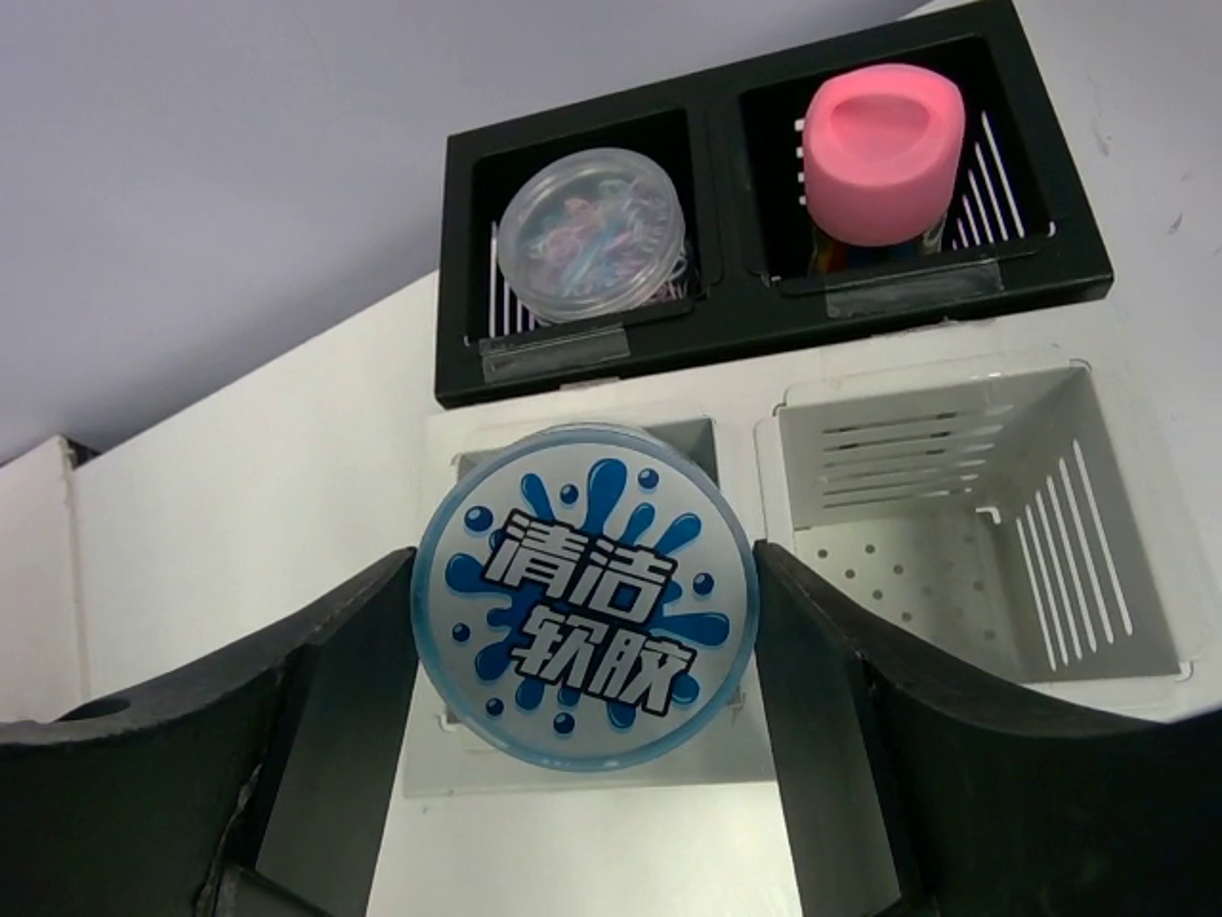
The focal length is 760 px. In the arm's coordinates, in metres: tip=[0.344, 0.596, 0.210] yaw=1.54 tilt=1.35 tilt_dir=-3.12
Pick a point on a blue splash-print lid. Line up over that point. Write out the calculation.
Blue splash-print lid: pixel (583, 616)
Going straight down, the gripper lands at: (588, 562)
Gap right in the image ≈ 0.002 m
Gap up in the image ≈ -0.014 m
Image right, in the arm's axes = (cos(yaw), sin(yaw)) = (cos(1.54), sin(1.54)) = (0.031, 1.000)
Image up, in the arm's axes = (-sin(yaw), cos(yaw)) = (-1.000, 0.031)
Move = gap right * image right + gap up * image up = 0.002 * (0.031, 1.000) + (-0.014) * (-1.000, 0.031) = (0.014, 0.002) m
New position = tip + move = (0.344, 0.596) + (0.014, 0.002) = (0.358, 0.598) m
Length of the move = sqrt(0.014^2 + 0.002^2) = 0.014 m
Already lined up (within 0.02 m)? 0.014 < 0.02, so yes
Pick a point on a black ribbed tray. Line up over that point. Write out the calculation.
Black ribbed tray: pixel (764, 329)
Going straight down, the gripper lands at: (588, 562)
Gap right in the image ≈ 0.040 m
Gap up in the image ≈ 0.076 m
Image right, in the arm's axes = (cos(yaw), sin(yaw)) = (cos(1.54), sin(1.54)) = (0.031, 1.000)
Image up, in the arm's axes = (-sin(yaw), cos(yaw)) = (-1.000, 0.031)
Move = gap right * image right + gap up * image up = 0.040 * (0.031, 1.000) + 0.076 * (-1.000, 0.031) = (-0.075, 0.042) m
New position = tip + move = (0.344, 0.596) + (-0.075, 0.042) = (0.269, 0.638) m
Length of the move = sqrt((-0.075)^2 + 0.042^2) = 0.086 m
Already lined up (within 0.02 m)? 0.086 >= 0.02, so no
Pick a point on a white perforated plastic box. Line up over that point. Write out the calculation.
White perforated plastic box: pixel (1070, 554)
Going straight down, the gripper lands at: (588, 562)
Gap right in the image ≈ 0.113 m
Gap up in the image ≈ 0.019 m
Image right, in the arm's axes = (cos(yaw), sin(yaw)) = (cos(1.54), sin(1.54)) = (0.031, 1.000)
Image up, in the arm's axes = (-sin(yaw), cos(yaw)) = (-1.000, 0.031)
Move = gap right * image right + gap up * image up = 0.113 * (0.031, 1.000) + 0.019 * (-1.000, 0.031) = (-0.015, 0.114) m
New position = tip + move = (0.344, 0.596) + (-0.015, 0.114) = (0.329, 0.710) m
Length of the move = sqrt((-0.015)^2 + 0.114^2) = 0.115 m
Already lined up (within 0.02 m)? 0.115 >= 0.02, so no
